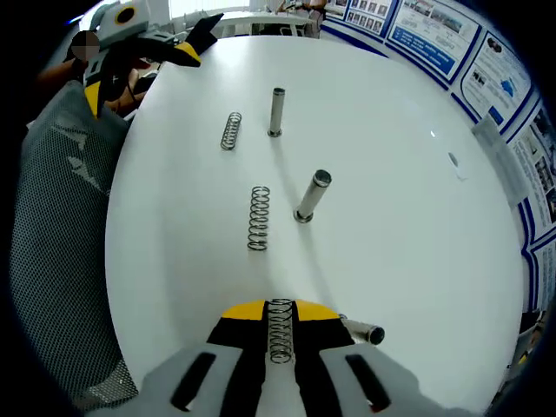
Could you estimate how far the held spring near (281, 330) is from the camera? Roughly is fine. Depth: 0.12 metres.
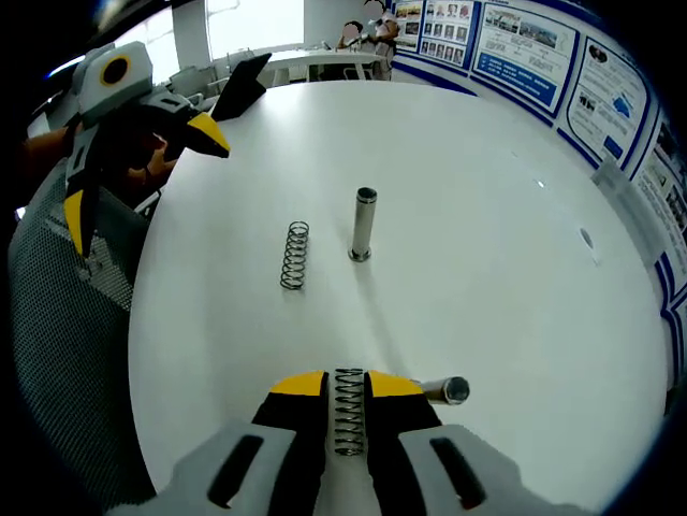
Could you estimate how far point (225, 226) is from the camera? Roughly is fine. Depth: 0.18 metres.
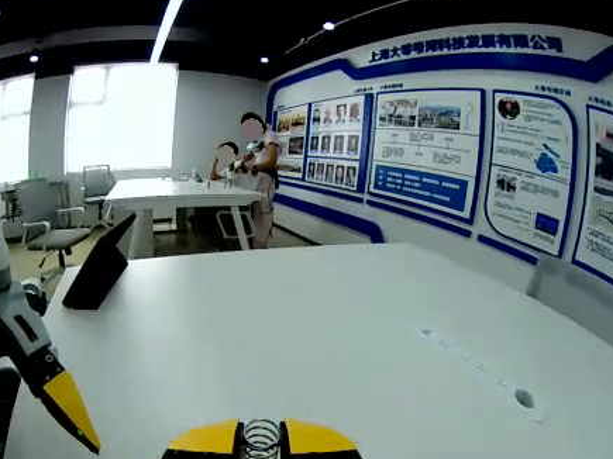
Could you estimate how far point (316, 109) is from the camera? Roughly is fine. Depth: 3.67 metres.
